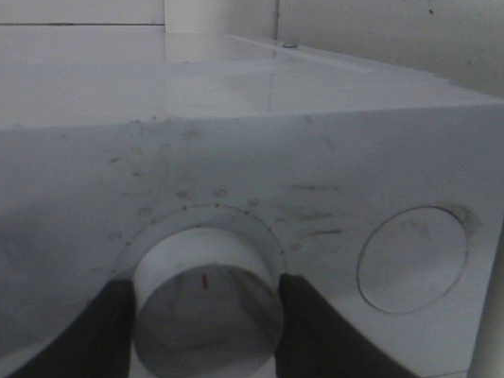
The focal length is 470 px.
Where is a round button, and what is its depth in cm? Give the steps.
Location: (414, 259)
Edge pixels: (365, 299), (459, 220)
Size in pixels = sqrt((459 - 365)**2 + (299 - 220)**2) = 123 px
Actual size ~ 3.5 cm
Depth = focal length * actual size / size in pixels = 470 * 3.5 / 123 = 13.4 cm
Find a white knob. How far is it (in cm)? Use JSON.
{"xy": [206, 303], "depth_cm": 10.7}
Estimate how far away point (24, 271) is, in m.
0.11
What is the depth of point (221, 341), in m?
0.11
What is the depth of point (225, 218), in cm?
12.0
